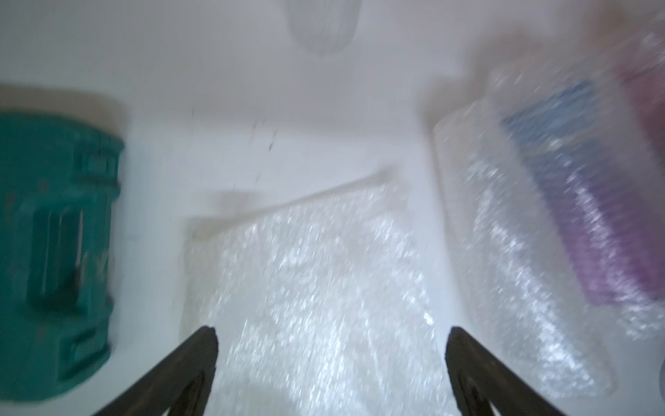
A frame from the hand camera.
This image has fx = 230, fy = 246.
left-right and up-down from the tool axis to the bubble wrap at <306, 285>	Left: 3.1 cm, down: 11.8 cm.
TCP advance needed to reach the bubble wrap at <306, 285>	14.7 cm.
